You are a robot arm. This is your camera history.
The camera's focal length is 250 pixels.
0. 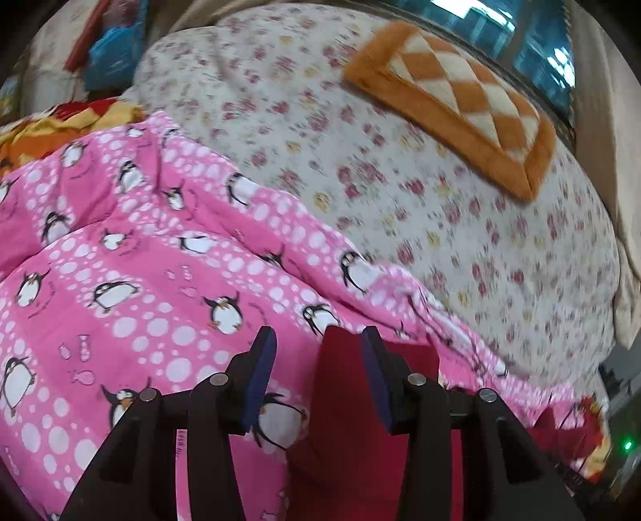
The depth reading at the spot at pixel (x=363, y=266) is 29.8 centimeters.
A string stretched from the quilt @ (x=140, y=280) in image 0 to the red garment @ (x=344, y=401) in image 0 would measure 22.7 centimeters.
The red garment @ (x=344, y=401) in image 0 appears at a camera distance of 19.1 centimeters.
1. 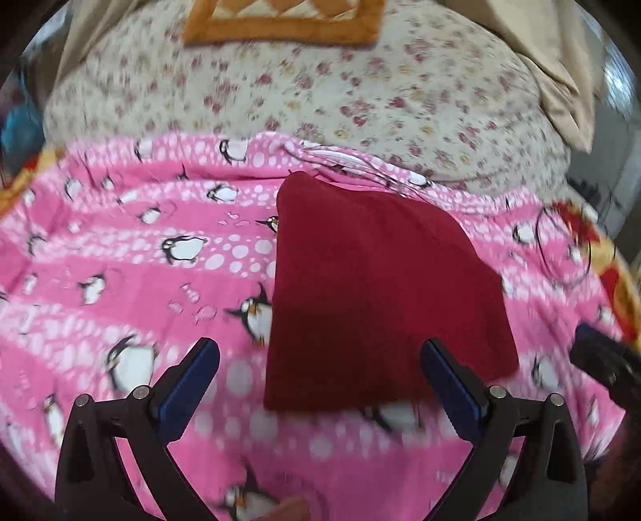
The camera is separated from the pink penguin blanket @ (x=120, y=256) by 21.0 centimeters.
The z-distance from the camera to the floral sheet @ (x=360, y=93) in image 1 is 38.0 centimeters.
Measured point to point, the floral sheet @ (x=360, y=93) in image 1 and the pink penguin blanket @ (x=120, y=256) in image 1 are 47.3 centimeters apart.
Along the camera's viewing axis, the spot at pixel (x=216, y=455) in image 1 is 10.8 centimeters out.
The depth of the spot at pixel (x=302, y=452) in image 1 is 11.9 centimeters.
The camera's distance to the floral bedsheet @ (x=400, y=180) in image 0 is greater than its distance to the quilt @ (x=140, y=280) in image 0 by 14.2 centimeters.
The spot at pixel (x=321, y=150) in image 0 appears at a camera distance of 34.7 centimeters.
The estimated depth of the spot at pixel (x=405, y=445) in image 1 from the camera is 12.3 centimeters.
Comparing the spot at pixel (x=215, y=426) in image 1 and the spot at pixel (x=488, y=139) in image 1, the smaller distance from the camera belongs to the spot at pixel (x=215, y=426) in image 1.
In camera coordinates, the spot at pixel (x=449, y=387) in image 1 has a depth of 7.9 centimeters.
